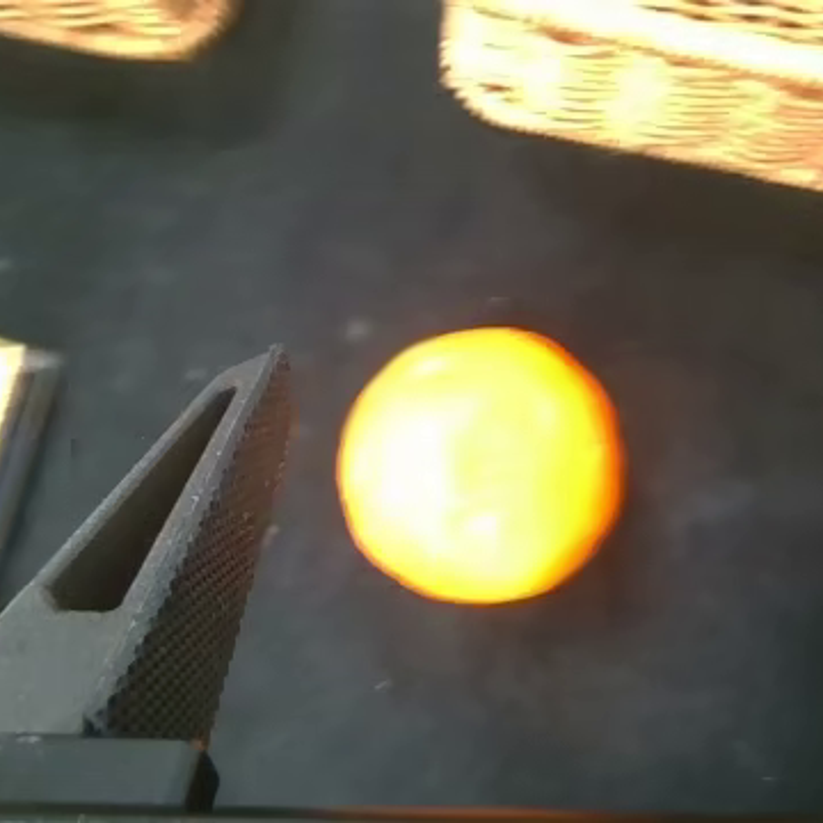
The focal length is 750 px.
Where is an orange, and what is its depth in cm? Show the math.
Pixel: (481, 465)
Edges: (337, 466), (622, 466)
Span in pixels = 622 - 337 = 285 px
Actual span: about 6.9 cm
Depth = focal length * actual span / span in pixels = 750 * 6.9 / 285 = 18.2 cm
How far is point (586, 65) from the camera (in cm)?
19.2
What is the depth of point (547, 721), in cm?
23.2
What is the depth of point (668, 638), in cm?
23.2
